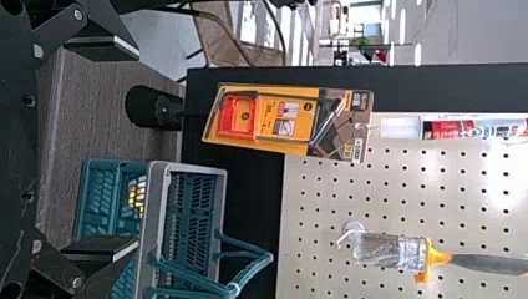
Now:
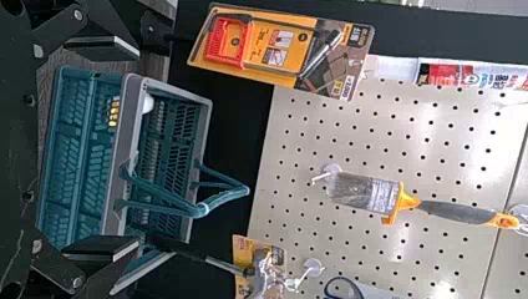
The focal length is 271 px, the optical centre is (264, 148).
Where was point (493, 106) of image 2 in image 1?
[500, 149]
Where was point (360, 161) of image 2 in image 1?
[380, 215]
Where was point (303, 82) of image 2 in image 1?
[314, 149]
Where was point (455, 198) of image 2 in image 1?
[484, 245]
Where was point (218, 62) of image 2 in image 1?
[232, 137]
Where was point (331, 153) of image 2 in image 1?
[350, 210]
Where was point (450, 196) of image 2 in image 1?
[478, 243]
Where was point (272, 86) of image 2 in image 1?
[283, 154]
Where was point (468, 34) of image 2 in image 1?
[459, 83]
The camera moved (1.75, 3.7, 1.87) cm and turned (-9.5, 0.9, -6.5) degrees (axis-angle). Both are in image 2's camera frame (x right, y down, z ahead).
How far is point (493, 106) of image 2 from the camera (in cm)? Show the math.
In image 1: (500, 149)
Lens distortion: small
Without the rotation = (500, 149) rotated by (9.5, -0.9, 6.5) degrees = (495, 131)
Parallax in y = 131 - 106 = 25 px
Pixels from centre = 131 - 148 = -17 px
Depth = (focal length · move down - pixels from centre · move ahead) / parallax = (271 · 3.7 - (-17) · 1.87) / 25 = (1002.7 - (-31.79)) / 25 = 1034.49 / 25 = 41.4 cm
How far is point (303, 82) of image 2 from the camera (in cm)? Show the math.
In image 1: (314, 149)
Lens distortion: small
Without the rotation = (314, 149) rotated by (9.5, -0.9, 6.5) degrees = (312, 109)
Parallax in y = 109 - 82 = 27 px
Pixels from centre = 109 - 148 = -39 px
Depth = (focal length · move down - pixels from centre · move ahead) / parallax = (271 · 3.7 - (-39) · 1.87) / 27 = (1002.7 - (-72.93)) / 27 = 1075.63 / 27 = 39.8 cm
